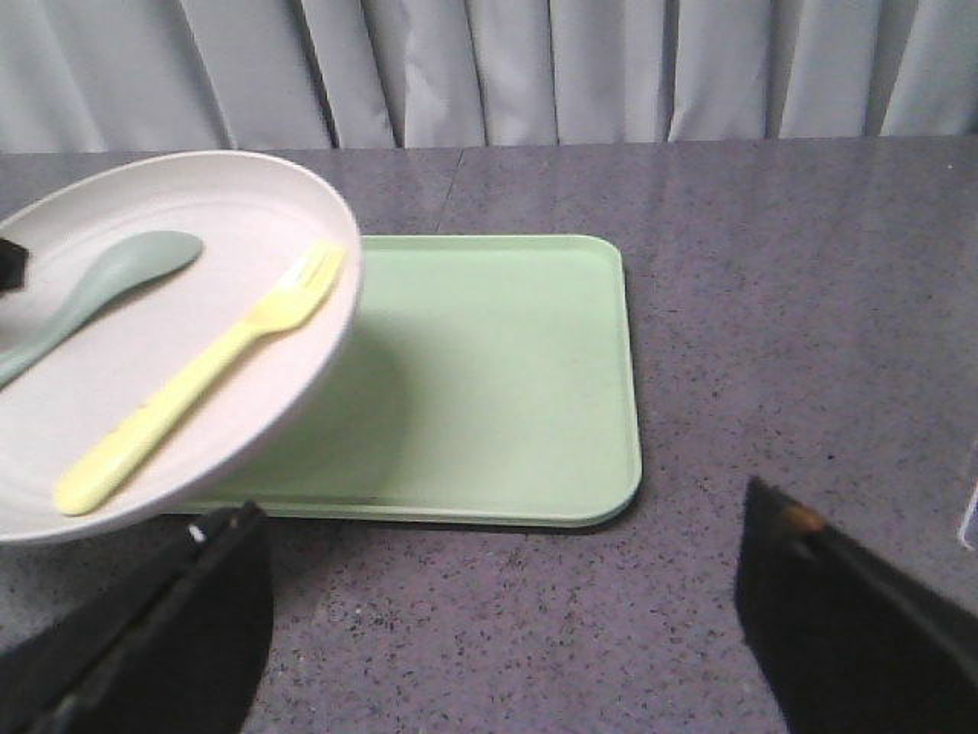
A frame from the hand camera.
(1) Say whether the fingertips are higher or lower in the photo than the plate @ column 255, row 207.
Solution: lower
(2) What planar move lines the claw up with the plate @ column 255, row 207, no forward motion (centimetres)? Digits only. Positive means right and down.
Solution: [-12.7, -0.1]
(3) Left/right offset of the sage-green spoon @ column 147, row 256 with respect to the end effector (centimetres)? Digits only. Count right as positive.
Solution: -17.6
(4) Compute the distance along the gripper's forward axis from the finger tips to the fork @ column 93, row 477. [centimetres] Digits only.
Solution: 16.1
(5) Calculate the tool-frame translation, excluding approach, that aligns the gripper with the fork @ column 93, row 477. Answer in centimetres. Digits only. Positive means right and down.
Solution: [-15.6, 8.0]
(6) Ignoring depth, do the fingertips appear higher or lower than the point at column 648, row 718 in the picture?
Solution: higher
